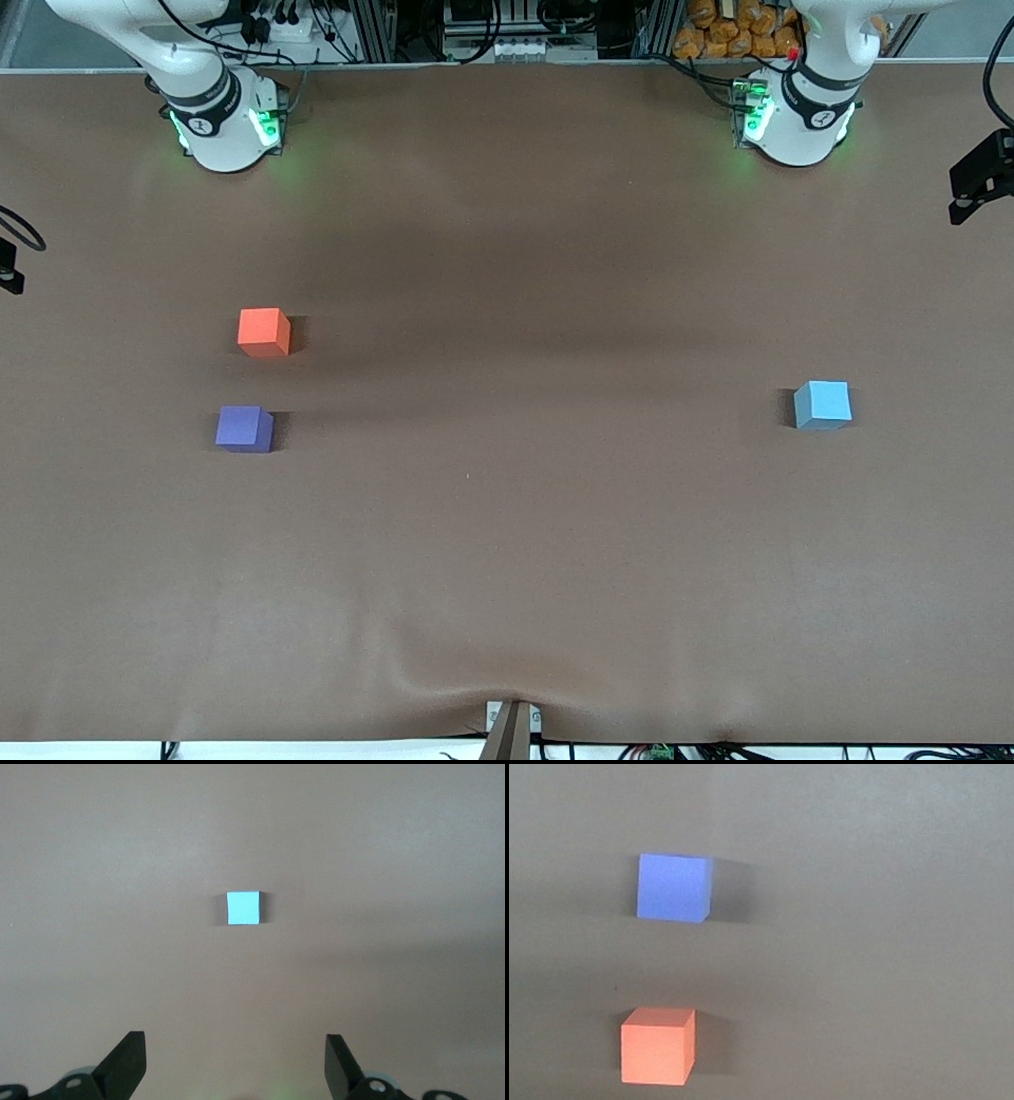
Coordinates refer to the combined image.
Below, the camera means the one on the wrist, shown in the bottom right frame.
Would you mind estimating how wide the purple block at (675, 885) is, in mm? -> My estimate is 68 mm.
What distance is the purple block at (675, 885) from the camera at, in mm? -> Depth: 529 mm.
i need the depth for the orange block at (660, 1046)
Measure in mm. -> 559 mm, roughly.
